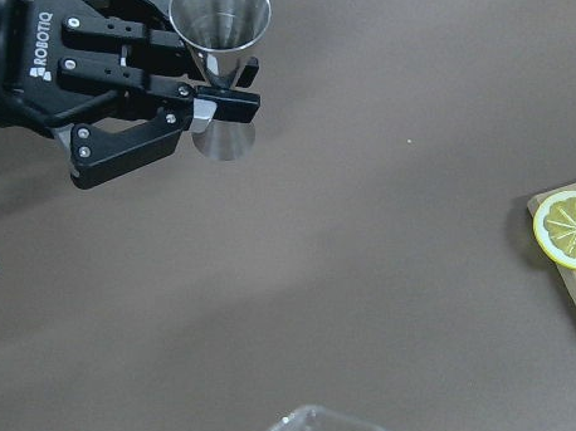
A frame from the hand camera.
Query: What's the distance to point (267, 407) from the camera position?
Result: 401 millimeters
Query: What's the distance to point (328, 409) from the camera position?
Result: 401 millimeters
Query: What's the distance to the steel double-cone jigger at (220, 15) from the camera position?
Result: 294 millimeters
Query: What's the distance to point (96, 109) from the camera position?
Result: 286 millimeters
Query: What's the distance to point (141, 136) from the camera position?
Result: 287 millimeters
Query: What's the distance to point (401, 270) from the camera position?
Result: 434 millimeters
